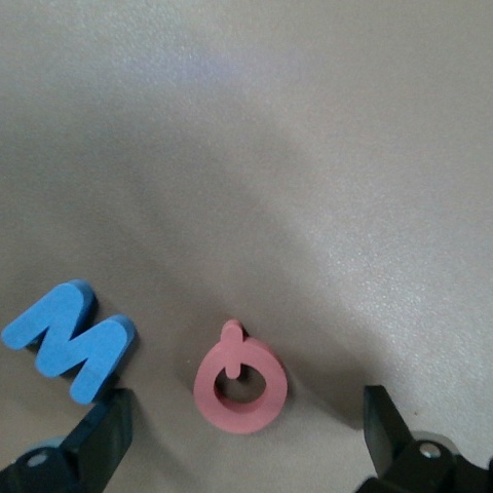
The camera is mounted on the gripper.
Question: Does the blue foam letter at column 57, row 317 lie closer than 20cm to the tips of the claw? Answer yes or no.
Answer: yes

